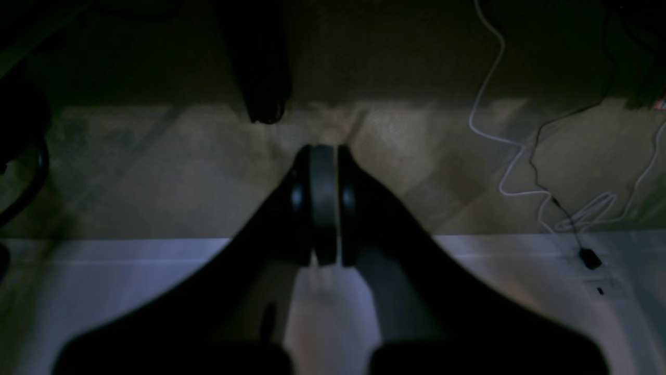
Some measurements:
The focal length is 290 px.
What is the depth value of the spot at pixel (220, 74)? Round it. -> 21 centimetres.
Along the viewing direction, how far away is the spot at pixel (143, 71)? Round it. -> 20 centimetres.
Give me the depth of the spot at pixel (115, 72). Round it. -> 20 centimetres.
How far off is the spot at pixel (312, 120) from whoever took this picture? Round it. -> 24 centimetres.
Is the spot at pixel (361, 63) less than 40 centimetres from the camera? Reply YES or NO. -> YES.
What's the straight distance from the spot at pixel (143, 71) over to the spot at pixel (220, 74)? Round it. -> 5 centimetres.
